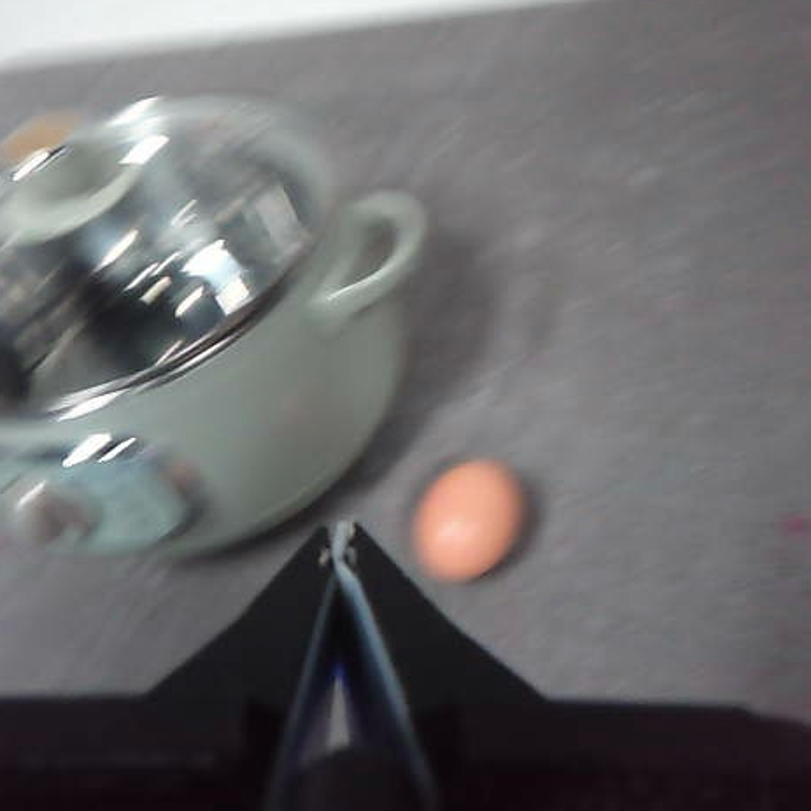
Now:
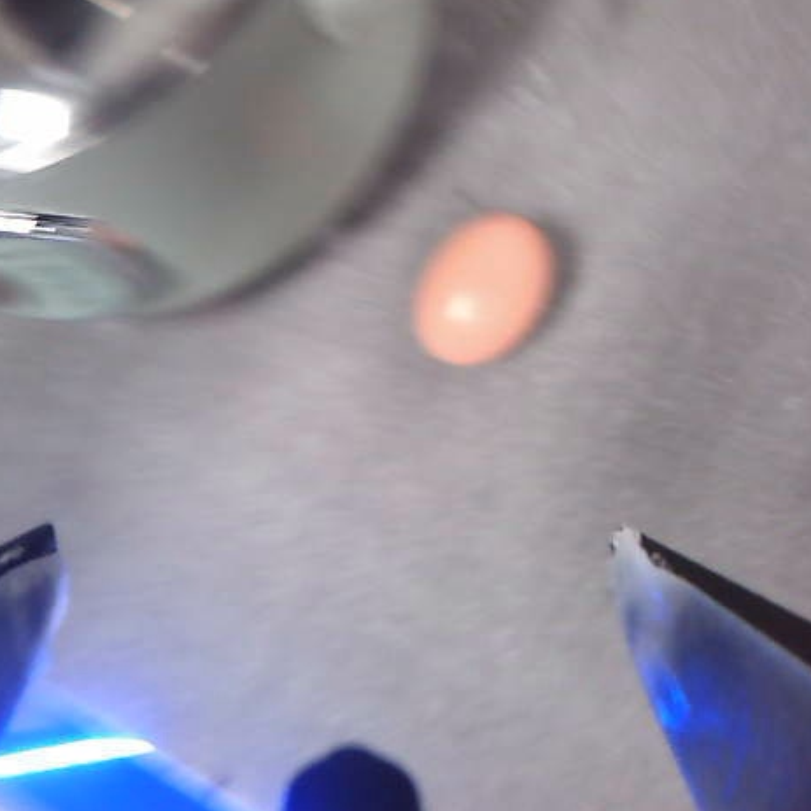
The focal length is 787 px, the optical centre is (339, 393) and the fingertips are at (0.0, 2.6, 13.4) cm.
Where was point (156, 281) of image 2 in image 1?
[202, 512]
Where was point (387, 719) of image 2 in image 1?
out of view
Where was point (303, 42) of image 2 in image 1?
[311, 338]
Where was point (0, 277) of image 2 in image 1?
[82, 500]
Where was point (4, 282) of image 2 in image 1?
[84, 506]
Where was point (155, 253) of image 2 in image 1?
[206, 480]
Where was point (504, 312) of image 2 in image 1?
[487, 537]
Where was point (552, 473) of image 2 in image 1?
[548, 672]
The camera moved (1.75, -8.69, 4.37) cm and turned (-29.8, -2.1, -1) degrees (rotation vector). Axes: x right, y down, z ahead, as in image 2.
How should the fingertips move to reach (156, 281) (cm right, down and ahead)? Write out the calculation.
In image 1: (202, 512)
Lens distortion: small
Without the rotation = (202, 512) rotated by (29.8, 2.1, 1) degrees = (226, 86)
Parallax in y = 86 - 281 = -195 px
Pixels from centre = 86 - 393 = -307 px
Depth = (focal length * move down - pixels from centre * move ahead) / parallax = (787 * (-8.69) - (-307) * 4.37) / (-195) = (-6839.03 - (-1341.59)) / (-195) = -5497.44 / (-195) = 28.2 cm
Right of the camera = (x - centre x) * depth / focal length = (156 - 339) * 28.2 / 787 = -6.6 cm
Down from the camera = (y - centre y) * depth / focal length = (281 - 393) * 28.2 / 787 = -4.0 cm
Offset = (right, down, depth) - fingertips = (-6.6, -4.0, 28.2) - (0.0, 2.6, 13.4) = (-6.6, -6.6, 14.8) cm
Between the fingers? no
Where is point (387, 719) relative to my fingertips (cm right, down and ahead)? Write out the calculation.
In image 1: out of view, so can't triangulate
Estimated depth: about 29.0 cm
Right of the camera = (x - centre x) * depth / focal length = (387 - 339) * 29.0 / 787 = 1.8 cm
Down from the camera = (y - centre y) * depth / focal length = (719 - 393) * 29.0 / 787 = 12.0 cm
Offset = (right, down, depth) - fingertips = (1.8, 12.0, 29.0) - (0.0, 2.6, 13.4) = (1.8, 9.4, 15.6) cm
Between the fingers? no
